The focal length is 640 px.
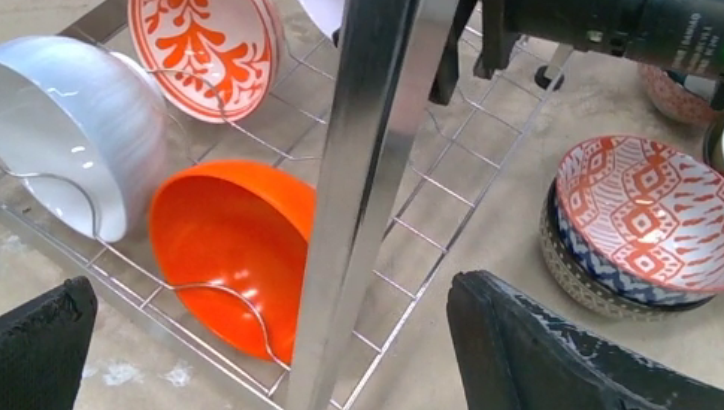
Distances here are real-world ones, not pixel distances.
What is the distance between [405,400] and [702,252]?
20.5 centimetres

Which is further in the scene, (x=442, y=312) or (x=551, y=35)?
(x=442, y=312)

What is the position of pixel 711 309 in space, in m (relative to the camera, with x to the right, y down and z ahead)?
(0.234, 0.070, 0.449)

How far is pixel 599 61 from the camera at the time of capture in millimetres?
570

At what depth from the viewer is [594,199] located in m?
0.440

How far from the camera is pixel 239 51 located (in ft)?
1.331

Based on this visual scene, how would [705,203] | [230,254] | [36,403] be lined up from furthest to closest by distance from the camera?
1. [705,203]
2. [230,254]
3. [36,403]

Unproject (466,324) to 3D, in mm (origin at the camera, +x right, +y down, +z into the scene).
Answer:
(23, 27, 150)

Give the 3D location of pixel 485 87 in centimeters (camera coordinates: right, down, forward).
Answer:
(10.0, -9.7, 53.2)

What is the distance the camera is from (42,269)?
38.6 centimetres

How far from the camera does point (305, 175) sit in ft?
1.497

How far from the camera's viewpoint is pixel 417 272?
429mm

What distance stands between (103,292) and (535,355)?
1.094 feet

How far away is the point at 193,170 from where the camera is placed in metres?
0.297

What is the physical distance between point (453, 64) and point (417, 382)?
18.7 cm

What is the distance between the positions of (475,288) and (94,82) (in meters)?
0.234

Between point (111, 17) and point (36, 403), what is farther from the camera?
point (111, 17)

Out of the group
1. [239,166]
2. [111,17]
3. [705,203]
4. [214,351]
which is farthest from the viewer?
[111,17]

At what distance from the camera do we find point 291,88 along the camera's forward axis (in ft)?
1.635

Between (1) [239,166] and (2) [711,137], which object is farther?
(2) [711,137]

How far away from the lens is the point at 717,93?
308mm

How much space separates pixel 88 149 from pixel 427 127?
26.9 cm
